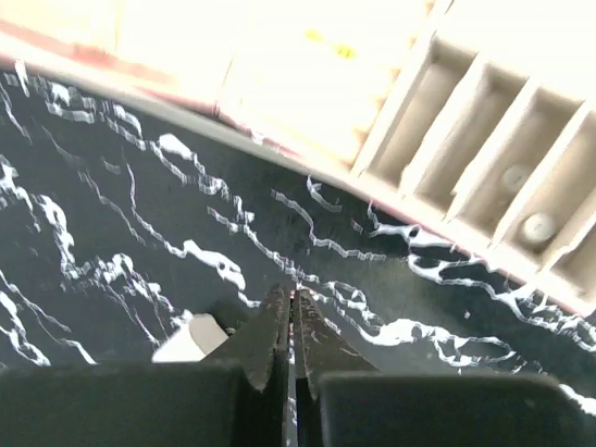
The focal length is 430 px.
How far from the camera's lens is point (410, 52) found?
168mm

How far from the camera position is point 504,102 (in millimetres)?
166

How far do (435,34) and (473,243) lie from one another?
0.260 feet

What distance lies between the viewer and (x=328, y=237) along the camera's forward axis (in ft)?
0.87

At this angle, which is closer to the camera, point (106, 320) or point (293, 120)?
point (293, 120)

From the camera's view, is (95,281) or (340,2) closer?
(340,2)

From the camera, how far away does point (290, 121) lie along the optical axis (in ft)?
0.61

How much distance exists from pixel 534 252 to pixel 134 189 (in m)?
0.25

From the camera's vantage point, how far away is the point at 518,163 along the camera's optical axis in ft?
0.59

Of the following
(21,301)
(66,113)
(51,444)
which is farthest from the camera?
(21,301)

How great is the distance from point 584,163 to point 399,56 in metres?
0.09

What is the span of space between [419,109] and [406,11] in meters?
0.04

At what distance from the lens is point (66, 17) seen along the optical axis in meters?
0.14

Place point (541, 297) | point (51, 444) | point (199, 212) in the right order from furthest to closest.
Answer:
point (199, 212) → point (541, 297) → point (51, 444)

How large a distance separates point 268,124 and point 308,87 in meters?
0.02

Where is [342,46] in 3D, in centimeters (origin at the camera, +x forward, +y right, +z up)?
(17.7, 1.8, 7.3)

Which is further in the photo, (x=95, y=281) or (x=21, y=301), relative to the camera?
(x=21, y=301)

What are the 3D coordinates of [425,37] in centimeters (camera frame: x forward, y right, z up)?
(15.8, 4.7, 6.9)

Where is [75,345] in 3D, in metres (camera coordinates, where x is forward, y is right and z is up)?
(0.351, -0.187, -0.102)

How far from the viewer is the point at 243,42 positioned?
0.577 ft

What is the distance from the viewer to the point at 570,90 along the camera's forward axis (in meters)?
0.15

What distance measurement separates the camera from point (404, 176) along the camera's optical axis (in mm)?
169

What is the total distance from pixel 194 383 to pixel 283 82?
6.50 inches
